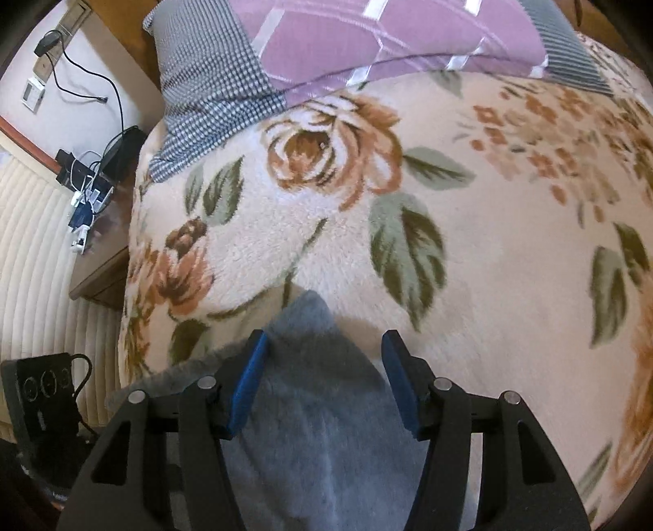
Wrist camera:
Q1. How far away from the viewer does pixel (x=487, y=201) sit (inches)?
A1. roughly 5.0 in

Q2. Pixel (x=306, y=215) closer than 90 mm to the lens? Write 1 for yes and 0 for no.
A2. 0

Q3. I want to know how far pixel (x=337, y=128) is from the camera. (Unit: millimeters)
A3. roughly 179 mm

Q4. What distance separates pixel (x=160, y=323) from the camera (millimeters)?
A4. roughly 162 mm

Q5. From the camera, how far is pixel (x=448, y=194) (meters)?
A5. roughly 0.136 m

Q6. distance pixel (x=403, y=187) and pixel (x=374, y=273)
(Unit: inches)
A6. roughly 2.4 in

